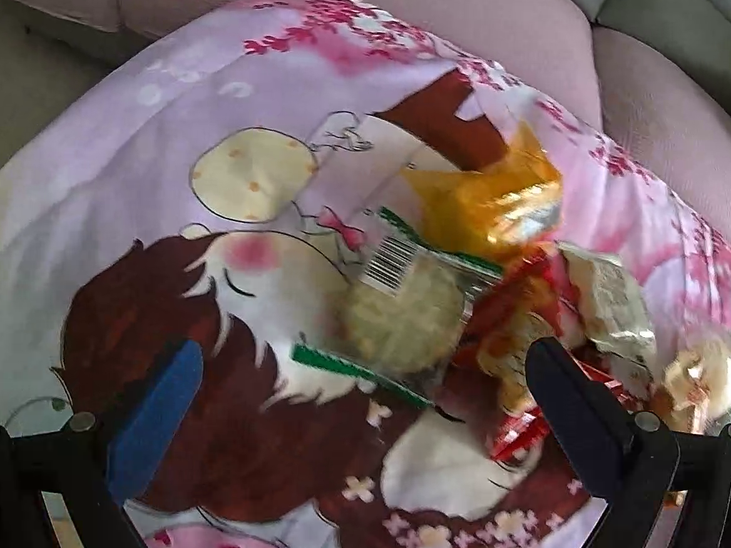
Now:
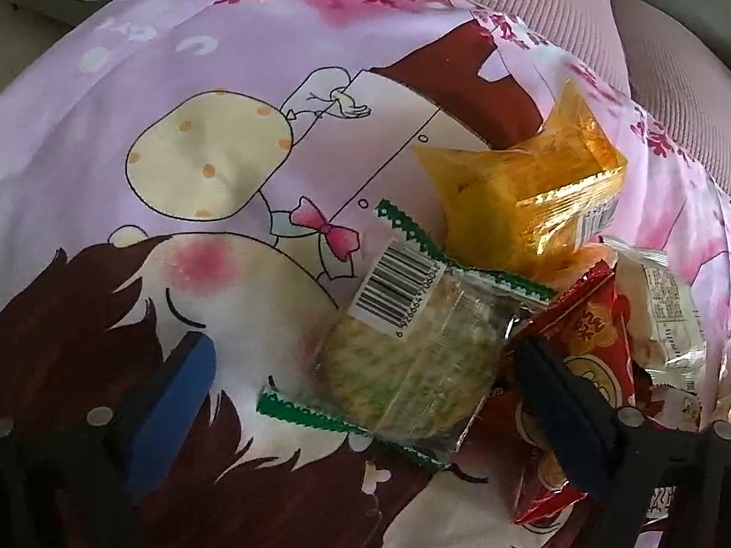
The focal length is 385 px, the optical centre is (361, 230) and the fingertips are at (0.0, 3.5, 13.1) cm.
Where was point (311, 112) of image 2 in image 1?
[329, 146]
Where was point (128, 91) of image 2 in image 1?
[184, 123]
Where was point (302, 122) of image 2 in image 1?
[322, 153]
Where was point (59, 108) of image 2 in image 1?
[121, 133]
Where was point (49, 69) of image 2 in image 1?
[106, 100]
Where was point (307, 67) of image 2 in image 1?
[324, 111]
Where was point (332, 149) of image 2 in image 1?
[345, 172]
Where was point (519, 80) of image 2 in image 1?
[491, 118]
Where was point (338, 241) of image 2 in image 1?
[351, 237]
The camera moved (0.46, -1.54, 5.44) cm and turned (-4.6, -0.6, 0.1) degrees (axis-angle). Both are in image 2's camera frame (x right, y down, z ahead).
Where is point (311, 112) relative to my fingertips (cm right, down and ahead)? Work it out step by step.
Match in image 1: (329, 146)
Lens distortion: small
Corrected for the turn = (329, 146) rotated by (4.6, 0.6, -0.1) degrees = (332, 113)
Disparity in x = 332 - 311 = 21 px
Pixels from centre = 332 - 361 = -29 px
Depth = (focal length × move right - pixels from centre × move ahead) / disparity = (385 × 0.46 - (-29) × 5.44) / 21 = (177.1 - (-157.76)) / 21 = 334.86 / 21 = 15.9 cm
Right of the camera ≈ -2.1 cm
Down from the camera ≈ -5.1 cm
From the fingertips = (right, down, depth) - fingertips = (-2.1, -5.1, 15.9) - (0.0, 3.5, 13.1) = (-2.1, -8.6, 2.8) cm
Is that point where the fingertips would close? no
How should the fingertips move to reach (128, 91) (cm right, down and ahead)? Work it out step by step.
Match in image 1: (184, 123)
Lens distortion: too large to triangulate
Depth by eye ≈ 14.8 cm
Right of the camera ≈ -10.9 cm
Down from the camera ≈ -6.5 cm
From the fingertips = (right, down, depth) - fingertips = (-10.9, -6.5, 14.8) - (0.0, 3.5, 13.1) = (-10.9, -10.0, 1.7) cm
Is that point where the fingertips would close? no
